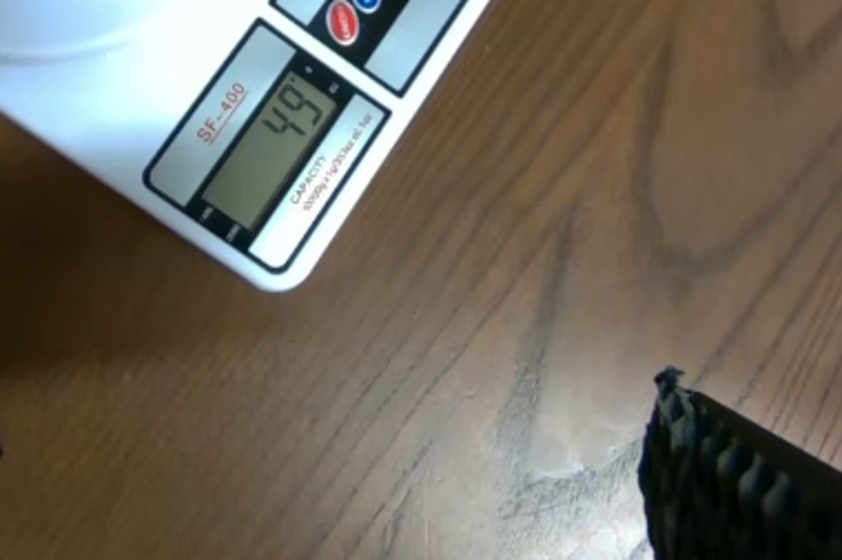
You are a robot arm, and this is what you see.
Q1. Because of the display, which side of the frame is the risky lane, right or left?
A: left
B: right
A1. A

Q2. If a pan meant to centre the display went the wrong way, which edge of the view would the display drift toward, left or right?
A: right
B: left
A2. B

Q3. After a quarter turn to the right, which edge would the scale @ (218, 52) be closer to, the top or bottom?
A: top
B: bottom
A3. A

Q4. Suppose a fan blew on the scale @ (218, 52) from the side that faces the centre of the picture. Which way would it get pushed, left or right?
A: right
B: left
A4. B

